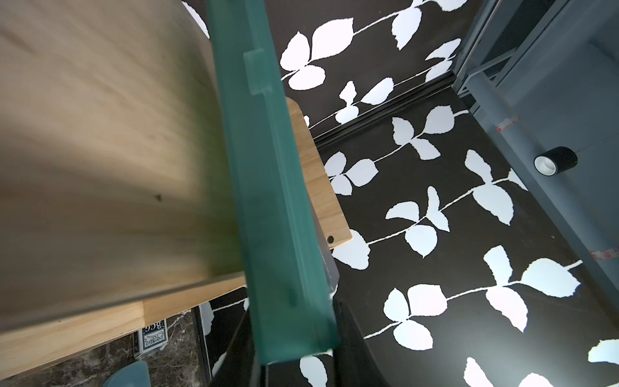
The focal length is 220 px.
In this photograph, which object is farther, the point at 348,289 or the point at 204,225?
the point at 348,289

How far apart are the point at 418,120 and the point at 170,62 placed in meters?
0.719

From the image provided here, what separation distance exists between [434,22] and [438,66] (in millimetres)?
175

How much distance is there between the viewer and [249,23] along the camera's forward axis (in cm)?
9.6

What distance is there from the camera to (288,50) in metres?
0.407

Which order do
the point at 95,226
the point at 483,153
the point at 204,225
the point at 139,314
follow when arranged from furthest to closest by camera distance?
the point at 483,153 > the point at 139,314 > the point at 204,225 > the point at 95,226

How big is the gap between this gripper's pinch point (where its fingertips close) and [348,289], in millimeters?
562

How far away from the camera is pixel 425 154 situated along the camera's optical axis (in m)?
0.639

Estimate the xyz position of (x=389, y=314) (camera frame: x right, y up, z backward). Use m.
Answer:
(0.222, -0.307, -0.562)

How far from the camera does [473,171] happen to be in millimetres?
597

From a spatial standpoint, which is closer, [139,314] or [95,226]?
[95,226]

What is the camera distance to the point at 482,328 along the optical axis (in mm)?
510

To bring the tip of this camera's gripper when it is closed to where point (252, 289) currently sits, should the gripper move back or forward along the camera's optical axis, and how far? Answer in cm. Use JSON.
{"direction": "back", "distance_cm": 2.4}

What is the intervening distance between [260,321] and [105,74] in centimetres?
8.6

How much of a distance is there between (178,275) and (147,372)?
541 mm

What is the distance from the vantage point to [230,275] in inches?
3.56

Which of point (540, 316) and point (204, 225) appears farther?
point (540, 316)

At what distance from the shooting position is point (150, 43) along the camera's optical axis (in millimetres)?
94

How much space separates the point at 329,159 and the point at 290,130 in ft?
2.087

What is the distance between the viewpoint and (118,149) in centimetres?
6.1

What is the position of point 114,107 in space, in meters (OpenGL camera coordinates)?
(-0.057, 0.022, -0.065)

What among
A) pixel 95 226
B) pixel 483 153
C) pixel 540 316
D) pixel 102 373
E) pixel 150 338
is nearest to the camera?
pixel 95 226

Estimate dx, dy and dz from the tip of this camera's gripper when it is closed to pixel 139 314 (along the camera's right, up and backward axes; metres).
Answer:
(-0.198, -0.093, -0.165)

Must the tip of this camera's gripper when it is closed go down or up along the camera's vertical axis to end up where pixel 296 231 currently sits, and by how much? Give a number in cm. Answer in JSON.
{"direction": "up", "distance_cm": 3.7}

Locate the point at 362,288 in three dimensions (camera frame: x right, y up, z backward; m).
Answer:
(0.160, -0.258, -0.592)

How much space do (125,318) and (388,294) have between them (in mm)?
551

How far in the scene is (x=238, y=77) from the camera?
3.44 inches
